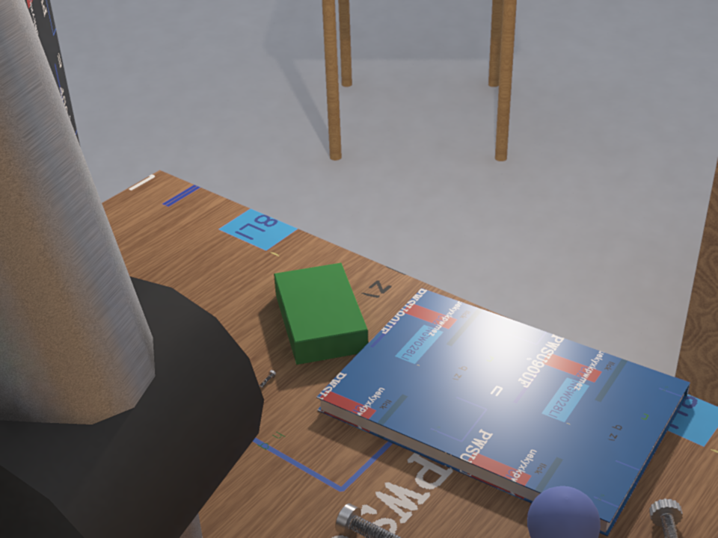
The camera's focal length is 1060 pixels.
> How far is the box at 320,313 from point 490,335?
Around 0.128 m.
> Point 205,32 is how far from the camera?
About 3.061 m from the camera.
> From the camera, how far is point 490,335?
It's 0.786 m away.
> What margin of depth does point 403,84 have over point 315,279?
1.920 m, approximately.
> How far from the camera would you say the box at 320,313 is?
I'd estimate 0.799 m.
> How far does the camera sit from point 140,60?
2.919 m.
